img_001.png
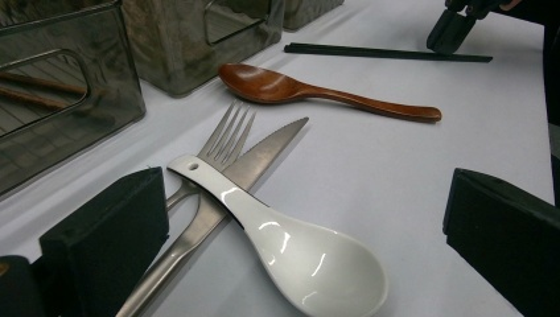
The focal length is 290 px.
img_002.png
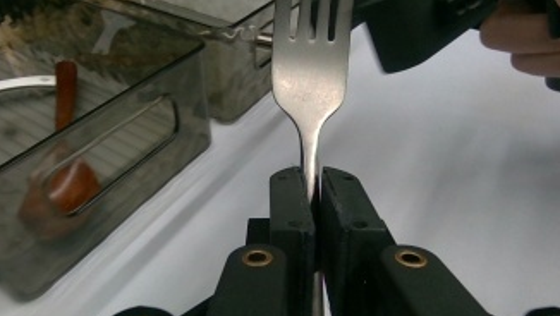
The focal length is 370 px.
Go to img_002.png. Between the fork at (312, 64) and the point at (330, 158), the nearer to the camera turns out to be the fork at (312, 64).
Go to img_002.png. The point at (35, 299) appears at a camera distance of 18.0 cm.
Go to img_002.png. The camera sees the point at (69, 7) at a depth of 27.7 cm.
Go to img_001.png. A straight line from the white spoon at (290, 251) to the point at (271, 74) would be 14.9 cm long.
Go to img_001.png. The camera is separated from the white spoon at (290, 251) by 13.6 cm.
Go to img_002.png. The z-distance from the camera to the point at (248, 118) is 29.5 cm.
